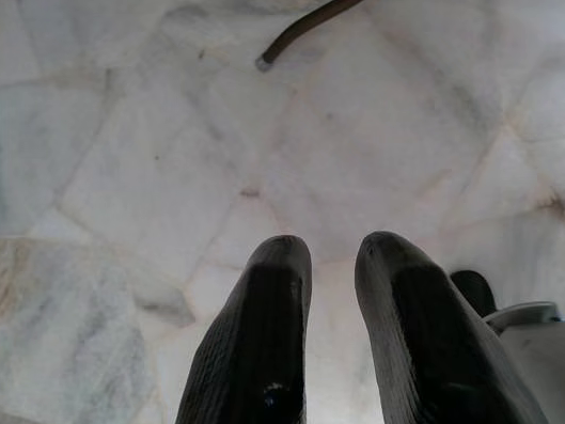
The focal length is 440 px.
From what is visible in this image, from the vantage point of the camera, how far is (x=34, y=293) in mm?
853

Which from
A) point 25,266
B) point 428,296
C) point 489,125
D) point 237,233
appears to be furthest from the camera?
point 25,266

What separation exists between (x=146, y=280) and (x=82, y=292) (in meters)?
0.138

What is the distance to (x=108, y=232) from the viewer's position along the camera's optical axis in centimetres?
82.6

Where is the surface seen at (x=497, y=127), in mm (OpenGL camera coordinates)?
(327, 128, -649)

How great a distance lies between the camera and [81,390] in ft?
2.596

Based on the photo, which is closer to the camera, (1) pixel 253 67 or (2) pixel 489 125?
(2) pixel 489 125

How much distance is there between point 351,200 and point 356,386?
0.940 ft

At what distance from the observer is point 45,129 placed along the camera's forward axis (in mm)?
897

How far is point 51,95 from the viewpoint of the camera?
90.3 cm

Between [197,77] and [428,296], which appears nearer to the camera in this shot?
[428,296]

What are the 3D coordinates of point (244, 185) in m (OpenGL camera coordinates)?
(-0.066, 0.046, -0.755)

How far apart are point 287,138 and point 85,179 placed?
1.345 feet

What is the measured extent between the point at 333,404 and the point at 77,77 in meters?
0.782

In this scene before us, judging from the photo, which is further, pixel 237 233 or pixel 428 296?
pixel 237 233

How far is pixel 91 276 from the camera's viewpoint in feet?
2.696

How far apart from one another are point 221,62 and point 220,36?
2.07 inches

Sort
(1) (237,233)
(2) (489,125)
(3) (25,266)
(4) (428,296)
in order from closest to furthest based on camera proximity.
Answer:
(4) (428,296) < (2) (489,125) < (1) (237,233) < (3) (25,266)

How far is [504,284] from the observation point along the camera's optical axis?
610 mm

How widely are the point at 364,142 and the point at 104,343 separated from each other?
22.80 inches

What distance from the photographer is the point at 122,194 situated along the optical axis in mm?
831

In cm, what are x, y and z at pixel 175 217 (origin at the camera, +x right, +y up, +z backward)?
(-19.0, -1.0, -78.8)

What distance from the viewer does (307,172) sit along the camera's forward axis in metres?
0.724
